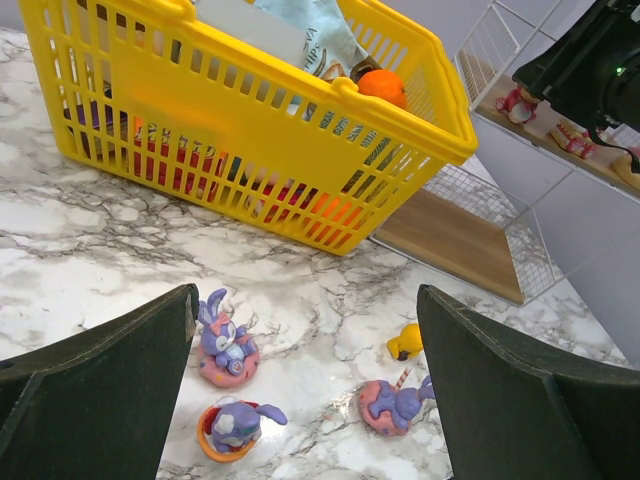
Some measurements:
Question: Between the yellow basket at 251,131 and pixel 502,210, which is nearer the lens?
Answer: The yellow basket at 251,131

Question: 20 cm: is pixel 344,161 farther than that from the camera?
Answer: Yes

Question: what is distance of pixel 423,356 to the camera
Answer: 51.1 cm

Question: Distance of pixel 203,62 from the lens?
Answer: 34.2 cm

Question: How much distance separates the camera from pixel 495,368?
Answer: 8.3 cm

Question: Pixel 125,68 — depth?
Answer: 35.5 cm

